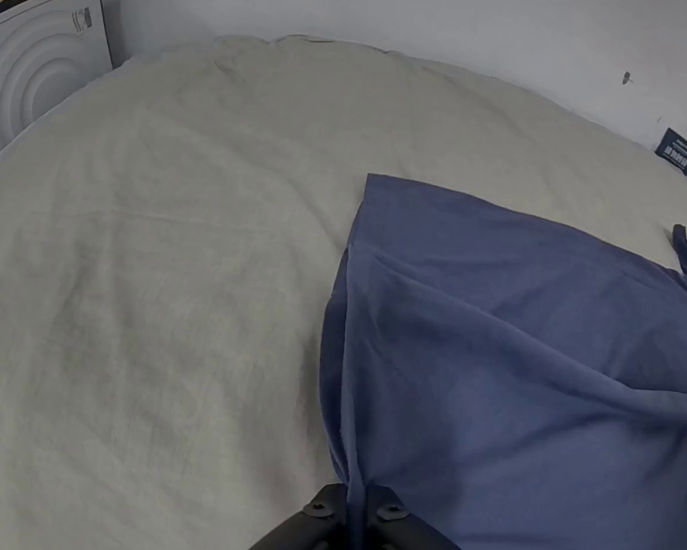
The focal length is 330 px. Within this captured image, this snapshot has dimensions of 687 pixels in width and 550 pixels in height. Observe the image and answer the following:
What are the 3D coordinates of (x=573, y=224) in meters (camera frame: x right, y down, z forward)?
(0.247, -0.067, 0.307)

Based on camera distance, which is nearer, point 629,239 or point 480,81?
point 629,239

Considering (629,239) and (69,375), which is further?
(629,239)

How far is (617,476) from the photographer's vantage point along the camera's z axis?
0.131 meters

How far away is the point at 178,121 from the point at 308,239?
0.289 m

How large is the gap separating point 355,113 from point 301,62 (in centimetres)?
29.8

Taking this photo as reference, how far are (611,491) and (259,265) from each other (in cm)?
27.6

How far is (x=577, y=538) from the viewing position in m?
0.111

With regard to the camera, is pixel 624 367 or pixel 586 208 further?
pixel 586 208

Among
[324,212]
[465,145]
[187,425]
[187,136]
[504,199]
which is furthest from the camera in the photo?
[465,145]

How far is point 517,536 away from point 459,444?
0.061m

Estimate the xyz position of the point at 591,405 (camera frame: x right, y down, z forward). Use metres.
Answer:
(0.161, 0.077, 0.164)

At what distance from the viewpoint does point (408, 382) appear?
0.167 meters

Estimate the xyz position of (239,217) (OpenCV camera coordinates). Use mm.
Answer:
(-82, -48, 257)

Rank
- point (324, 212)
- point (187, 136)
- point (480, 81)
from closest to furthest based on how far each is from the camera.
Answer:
point (324, 212) → point (187, 136) → point (480, 81)

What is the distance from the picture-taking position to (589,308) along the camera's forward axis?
21.7 cm

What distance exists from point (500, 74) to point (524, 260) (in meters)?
0.833

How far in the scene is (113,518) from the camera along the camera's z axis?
4.60 inches

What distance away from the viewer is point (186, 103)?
1.382 ft

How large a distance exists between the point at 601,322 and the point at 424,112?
0.365m

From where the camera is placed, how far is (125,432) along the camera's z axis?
148mm

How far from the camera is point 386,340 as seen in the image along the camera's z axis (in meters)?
0.182

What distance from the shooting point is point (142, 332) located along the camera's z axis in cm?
19.0
